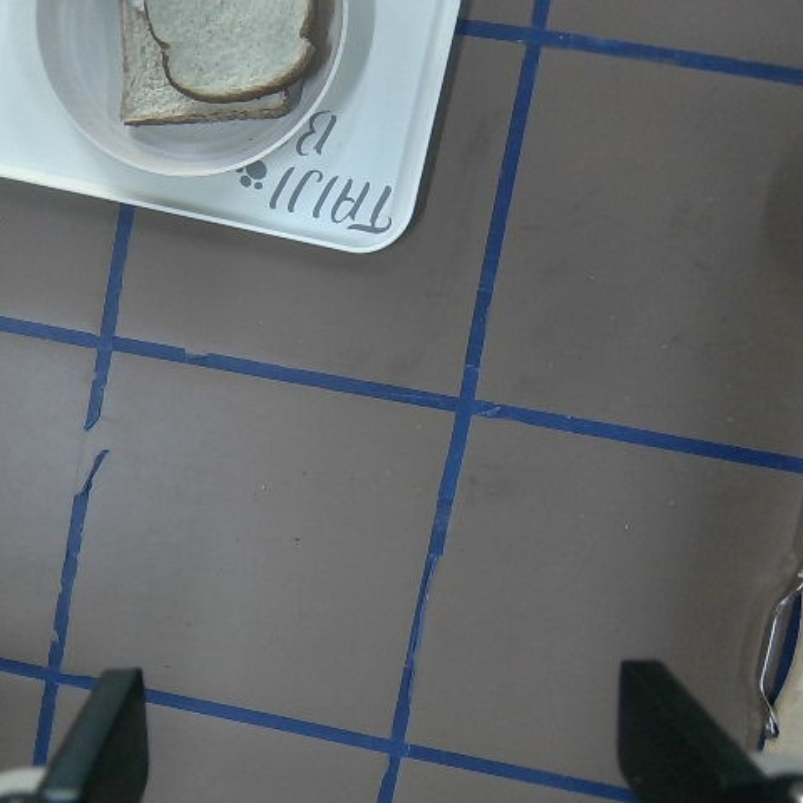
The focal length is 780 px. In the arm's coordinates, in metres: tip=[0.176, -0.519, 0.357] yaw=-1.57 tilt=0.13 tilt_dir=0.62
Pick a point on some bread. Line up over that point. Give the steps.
Bread: at (228, 49)
Going straight down, the gripper lands at: (380, 483)
Offset right in the picture ≈ -0.086 m
Offset up in the picture ≈ 0.269 m
Picture right, in the arm's axes = (cos(yaw), sin(yaw)) = (cos(-1.57), sin(-1.57)) = (0.001, -1.000)
Picture up, in the arm's axes = (-sin(yaw), cos(yaw)) = (1.000, 0.001)
Move = offset right × picture right + offset up × picture up = -0.086 × (0.001, -1.000) + 0.269 × (1.000, 0.001) = (0.269, 0.086) m
Goal = tip + move = (0.176, -0.519) + (0.269, 0.086) = (0.445, -0.433) m
Length of the move = √(0.269² + 0.086²) = 0.282 m
Lined up already (within 0.02 m)? 0.282 ≥ 0.02, so no
